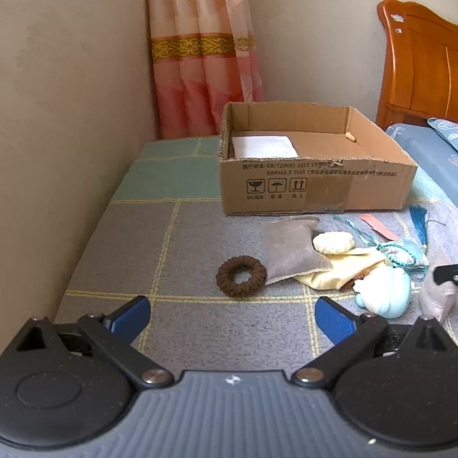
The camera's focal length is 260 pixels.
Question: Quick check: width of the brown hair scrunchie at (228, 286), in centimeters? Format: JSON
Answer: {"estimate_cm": 4.6}

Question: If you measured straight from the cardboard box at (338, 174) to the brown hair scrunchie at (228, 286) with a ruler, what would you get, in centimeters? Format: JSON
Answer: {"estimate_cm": 17.6}

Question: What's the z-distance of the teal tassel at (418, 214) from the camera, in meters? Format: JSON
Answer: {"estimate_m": 0.306}

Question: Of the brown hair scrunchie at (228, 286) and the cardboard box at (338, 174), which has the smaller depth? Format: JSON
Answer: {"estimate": "brown hair scrunchie"}

